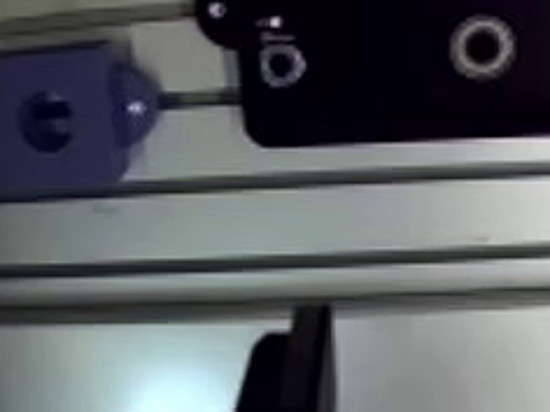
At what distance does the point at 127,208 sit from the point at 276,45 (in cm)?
13.4

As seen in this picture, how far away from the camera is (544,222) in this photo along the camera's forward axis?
0.494 metres

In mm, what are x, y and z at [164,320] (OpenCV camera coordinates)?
(-67, 68, 533)

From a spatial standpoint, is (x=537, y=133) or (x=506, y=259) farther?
(x=506, y=259)

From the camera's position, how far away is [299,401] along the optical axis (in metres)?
0.132

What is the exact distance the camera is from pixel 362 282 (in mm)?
522

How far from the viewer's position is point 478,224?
500 millimetres

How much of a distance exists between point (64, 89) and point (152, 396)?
20.1 centimetres

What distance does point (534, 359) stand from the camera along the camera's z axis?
51.6 cm

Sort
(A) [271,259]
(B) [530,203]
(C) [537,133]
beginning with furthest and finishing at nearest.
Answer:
(A) [271,259], (B) [530,203], (C) [537,133]

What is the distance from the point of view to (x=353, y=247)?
514 mm

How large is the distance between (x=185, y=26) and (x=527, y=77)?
187 mm

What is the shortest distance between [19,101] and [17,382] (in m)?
0.192

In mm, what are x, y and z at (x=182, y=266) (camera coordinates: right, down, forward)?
(-55, 36, 535)

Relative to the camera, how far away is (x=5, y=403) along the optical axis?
1.863ft

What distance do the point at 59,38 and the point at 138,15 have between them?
4.8 centimetres

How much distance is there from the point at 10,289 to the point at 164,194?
0.413 feet

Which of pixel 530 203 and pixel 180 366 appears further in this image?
pixel 180 366

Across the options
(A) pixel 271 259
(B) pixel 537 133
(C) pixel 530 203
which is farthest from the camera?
(A) pixel 271 259

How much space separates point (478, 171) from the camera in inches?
19.36

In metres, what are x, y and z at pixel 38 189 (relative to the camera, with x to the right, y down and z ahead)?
(-0.135, -0.009, 0.498)

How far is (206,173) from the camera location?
19.98 inches
